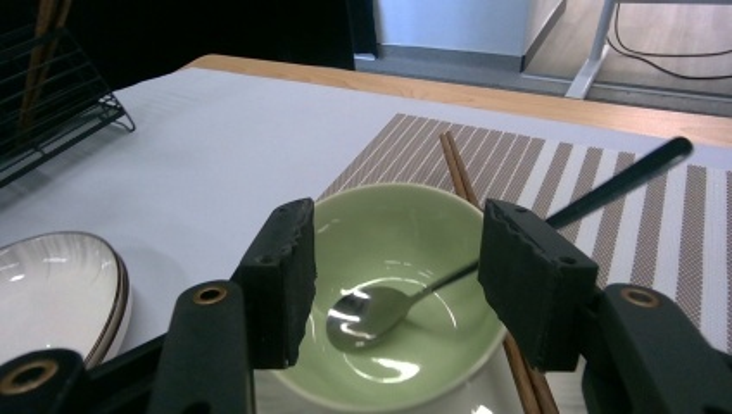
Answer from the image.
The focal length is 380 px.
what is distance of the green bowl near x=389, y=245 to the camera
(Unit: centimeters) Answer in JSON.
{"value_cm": 22.8}

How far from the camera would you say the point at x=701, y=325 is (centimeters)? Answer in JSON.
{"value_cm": 20.1}

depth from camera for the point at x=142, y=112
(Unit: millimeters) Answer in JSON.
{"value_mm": 517}

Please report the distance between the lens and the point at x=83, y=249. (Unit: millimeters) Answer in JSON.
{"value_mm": 282}

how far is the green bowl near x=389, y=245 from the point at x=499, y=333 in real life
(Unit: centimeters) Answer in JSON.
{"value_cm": 9.8}

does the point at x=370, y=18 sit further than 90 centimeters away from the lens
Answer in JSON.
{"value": true}

